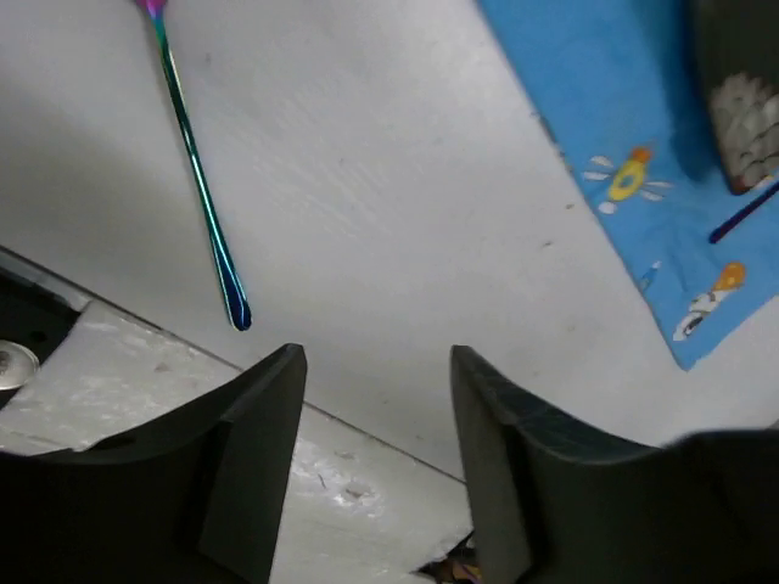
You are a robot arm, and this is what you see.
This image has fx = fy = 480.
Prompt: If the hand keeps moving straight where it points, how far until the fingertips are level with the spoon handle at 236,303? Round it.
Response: It's 8 cm.

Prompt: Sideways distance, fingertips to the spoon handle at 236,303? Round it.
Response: Maybe 8 cm left.

